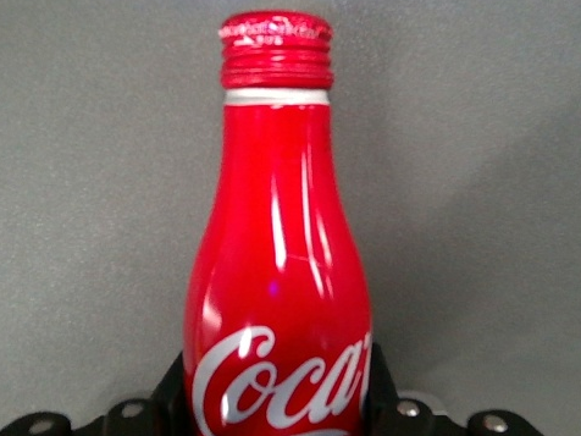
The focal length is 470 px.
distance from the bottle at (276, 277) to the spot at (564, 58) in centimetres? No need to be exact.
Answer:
11 cm.
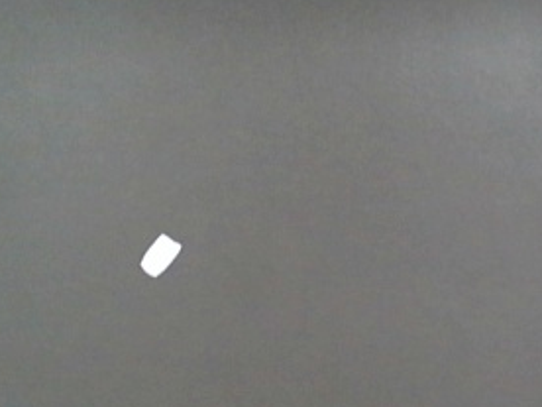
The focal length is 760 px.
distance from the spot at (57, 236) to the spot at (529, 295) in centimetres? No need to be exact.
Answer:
35 cm.
